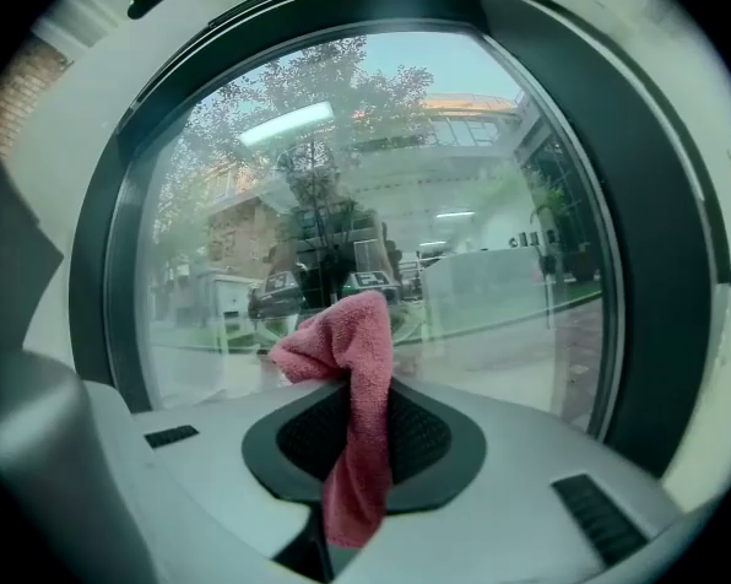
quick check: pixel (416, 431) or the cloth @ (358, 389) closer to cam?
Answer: Pixel (416, 431).
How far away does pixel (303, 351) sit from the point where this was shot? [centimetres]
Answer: 10.8 centimetres.
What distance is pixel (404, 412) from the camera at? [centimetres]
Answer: 7.9 centimetres.
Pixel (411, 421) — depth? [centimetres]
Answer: 7.4 centimetres.
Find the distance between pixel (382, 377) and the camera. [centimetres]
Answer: 9.0 centimetres.
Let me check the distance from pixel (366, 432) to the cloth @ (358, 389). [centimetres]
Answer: 2.7 centimetres.
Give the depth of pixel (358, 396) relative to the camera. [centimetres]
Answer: 9.0 centimetres.
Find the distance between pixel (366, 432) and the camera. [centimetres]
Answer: 8.9 centimetres.
